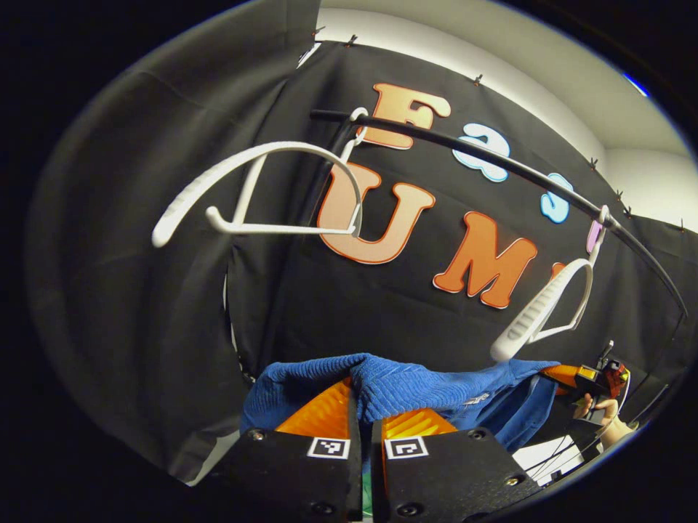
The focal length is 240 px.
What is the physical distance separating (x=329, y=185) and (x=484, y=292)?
0.631 metres

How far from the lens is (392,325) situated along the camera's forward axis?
2.456 feet

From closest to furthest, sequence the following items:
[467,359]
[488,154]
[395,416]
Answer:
[395,416] < [488,154] < [467,359]

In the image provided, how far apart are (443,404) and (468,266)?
0.670m

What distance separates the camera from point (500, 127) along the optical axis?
0.586 meters

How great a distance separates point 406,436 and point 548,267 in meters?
0.928

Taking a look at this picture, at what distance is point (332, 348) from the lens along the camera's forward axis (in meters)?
0.792

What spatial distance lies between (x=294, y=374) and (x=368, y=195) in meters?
0.607

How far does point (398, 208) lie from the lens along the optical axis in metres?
0.653

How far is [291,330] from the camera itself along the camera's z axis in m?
0.785

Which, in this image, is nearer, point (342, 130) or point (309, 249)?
point (342, 130)

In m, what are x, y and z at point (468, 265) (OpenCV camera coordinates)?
(0.380, 0.014, 0.673)

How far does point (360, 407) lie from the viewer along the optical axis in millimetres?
91

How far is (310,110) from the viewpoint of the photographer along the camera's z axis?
2.003ft

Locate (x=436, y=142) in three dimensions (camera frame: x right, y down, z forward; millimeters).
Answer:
(100, -162, 229)

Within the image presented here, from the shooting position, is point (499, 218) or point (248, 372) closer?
point (499, 218)

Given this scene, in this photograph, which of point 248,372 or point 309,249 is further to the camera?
point 248,372

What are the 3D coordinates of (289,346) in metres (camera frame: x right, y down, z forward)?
(-0.230, 0.358, 0.801)

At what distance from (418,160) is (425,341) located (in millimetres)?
692

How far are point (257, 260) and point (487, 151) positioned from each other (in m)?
0.748

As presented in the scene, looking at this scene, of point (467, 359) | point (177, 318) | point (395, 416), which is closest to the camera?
point (395, 416)

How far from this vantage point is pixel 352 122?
243 mm

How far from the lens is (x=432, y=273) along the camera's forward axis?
2.280ft
